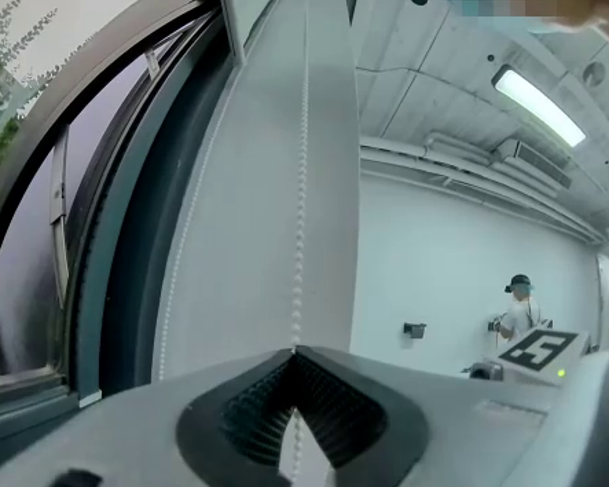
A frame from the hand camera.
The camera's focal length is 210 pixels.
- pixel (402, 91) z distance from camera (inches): 54.9
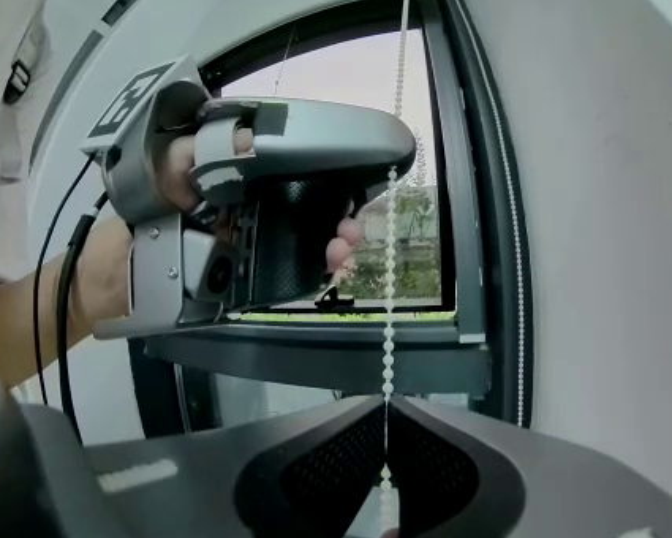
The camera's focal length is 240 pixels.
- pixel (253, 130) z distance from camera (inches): 3.9
